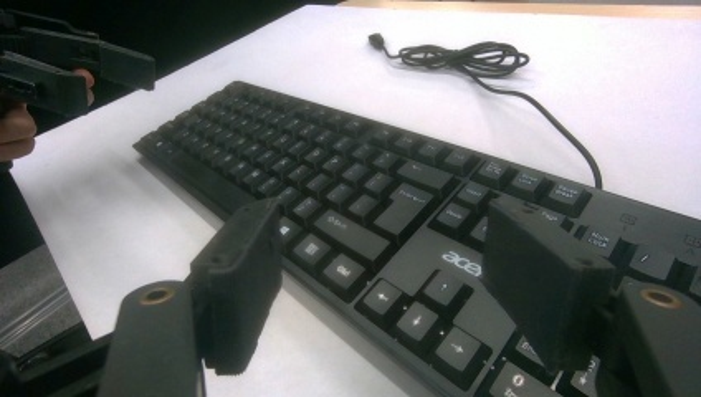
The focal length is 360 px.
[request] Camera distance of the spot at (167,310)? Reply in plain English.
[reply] The camera sees the spot at (167,310) at a depth of 2.4 in.
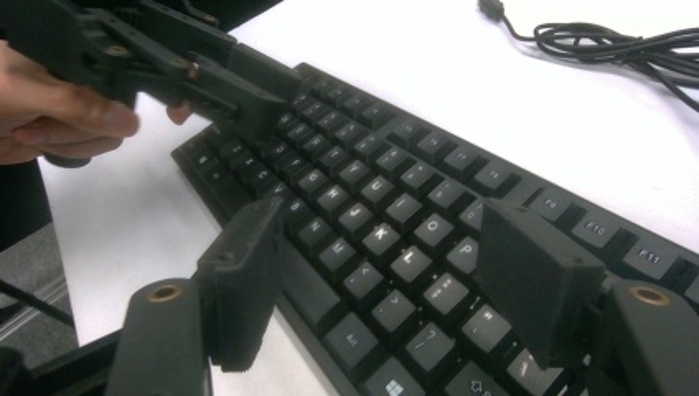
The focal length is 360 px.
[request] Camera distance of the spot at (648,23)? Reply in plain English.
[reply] The camera sees the spot at (648,23) at a depth of 9.8 in.
